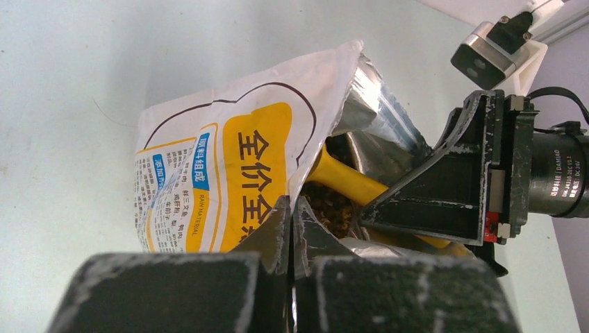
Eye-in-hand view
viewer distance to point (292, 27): 19.3in
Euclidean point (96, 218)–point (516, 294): 27.0in
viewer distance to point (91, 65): 13.5in
